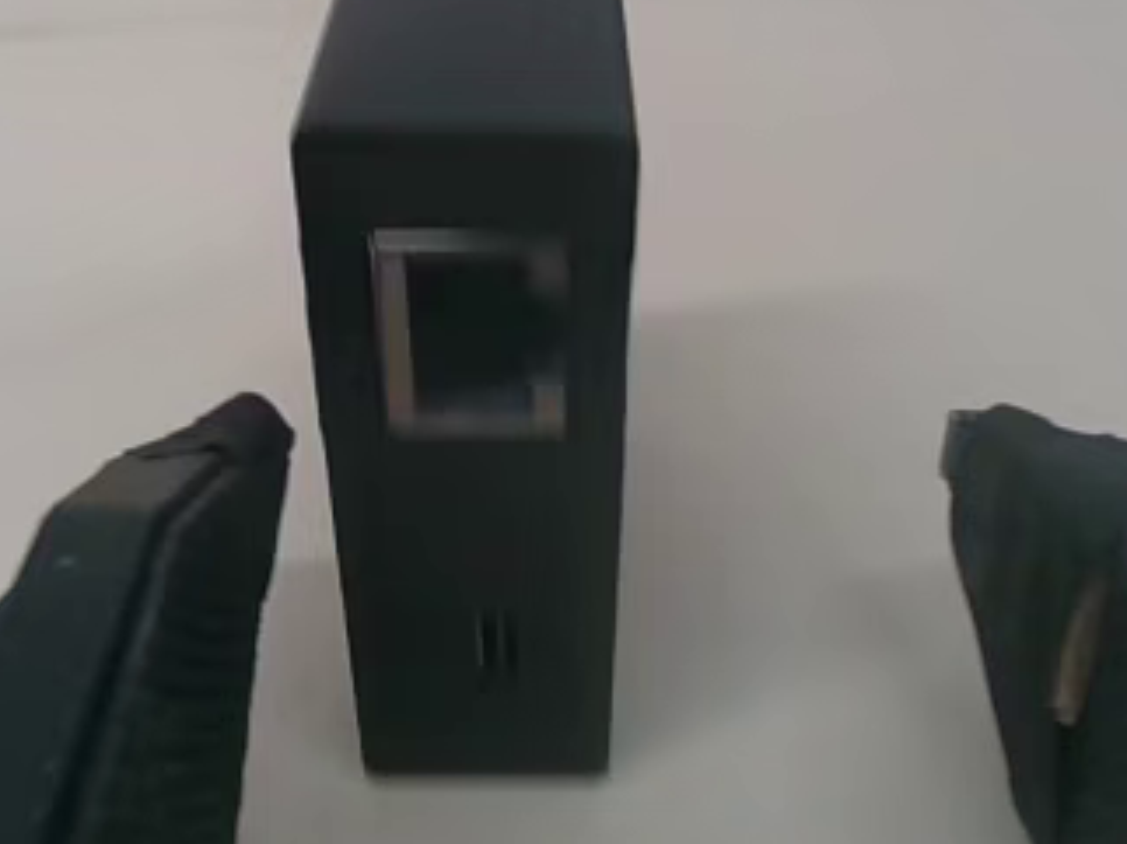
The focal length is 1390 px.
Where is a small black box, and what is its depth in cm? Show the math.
Pixel: (467, 152)
Endpoints: (309, 320), (628, 320)
Apparent size = 628 - 309 = 319 px
Physical size: about 1.8 cm
Distance from the camera = focal length * physical size / apparent size = 1390 * 1.8 / 319 = 7.8 cm
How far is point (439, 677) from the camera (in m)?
0.097
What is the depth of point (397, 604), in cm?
9.0
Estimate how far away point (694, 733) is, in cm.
10.5
